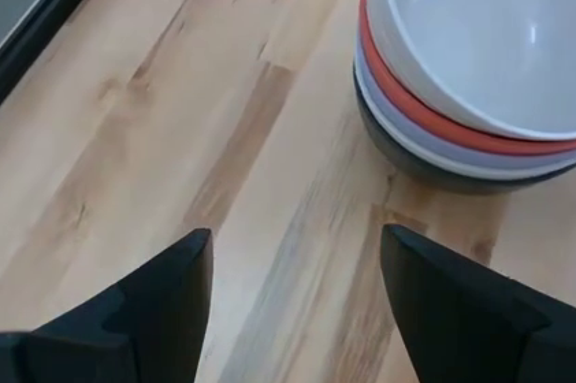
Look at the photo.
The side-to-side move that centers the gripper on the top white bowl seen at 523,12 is 5.3 in to the right.
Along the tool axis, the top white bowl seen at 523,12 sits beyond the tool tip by 6.2 in.
